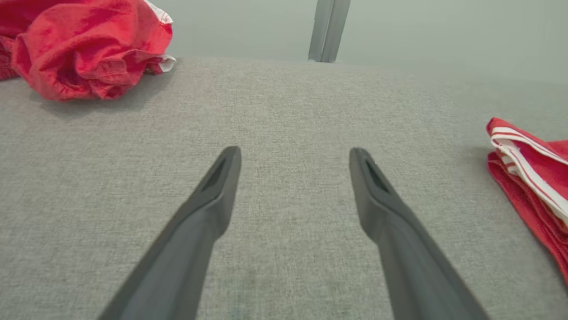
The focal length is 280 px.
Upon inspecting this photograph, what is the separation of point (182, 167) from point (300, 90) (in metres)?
0.163

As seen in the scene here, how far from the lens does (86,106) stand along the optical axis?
0.812ft

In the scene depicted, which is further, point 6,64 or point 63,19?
point 6,64

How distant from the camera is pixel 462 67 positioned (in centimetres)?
74.4

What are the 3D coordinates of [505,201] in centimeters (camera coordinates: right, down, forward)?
(18.0, 3.4, 21.7)

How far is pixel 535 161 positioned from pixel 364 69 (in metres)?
0.236

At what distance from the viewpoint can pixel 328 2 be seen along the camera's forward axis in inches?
23.52

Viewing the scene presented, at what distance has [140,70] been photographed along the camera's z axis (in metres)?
0.253

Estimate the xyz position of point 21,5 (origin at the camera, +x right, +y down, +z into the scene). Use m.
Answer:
(-0.247, -0.144, 0.235)

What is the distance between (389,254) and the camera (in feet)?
0.240

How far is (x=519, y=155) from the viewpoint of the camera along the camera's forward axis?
8.48 inches

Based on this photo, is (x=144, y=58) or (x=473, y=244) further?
(x=144, y=58)

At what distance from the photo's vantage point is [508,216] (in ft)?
0.679

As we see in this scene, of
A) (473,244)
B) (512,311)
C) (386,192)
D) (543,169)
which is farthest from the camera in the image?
(543,169)

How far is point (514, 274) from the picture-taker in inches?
6.93

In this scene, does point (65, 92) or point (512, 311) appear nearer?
point (512, 311)

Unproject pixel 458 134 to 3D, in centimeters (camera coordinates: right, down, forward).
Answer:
(17.9, -2.6, 27.4)

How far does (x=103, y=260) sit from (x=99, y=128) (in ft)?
0.400

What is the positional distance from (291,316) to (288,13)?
2.034 ft

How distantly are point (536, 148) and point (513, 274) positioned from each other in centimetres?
10.7

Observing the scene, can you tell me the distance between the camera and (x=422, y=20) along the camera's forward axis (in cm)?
64.2

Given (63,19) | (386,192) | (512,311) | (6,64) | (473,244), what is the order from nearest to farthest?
1. (386,192)
2. (512,311)
3. (473,244)
4. (63,19)
5. (6,64)

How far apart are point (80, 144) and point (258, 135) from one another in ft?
0.465
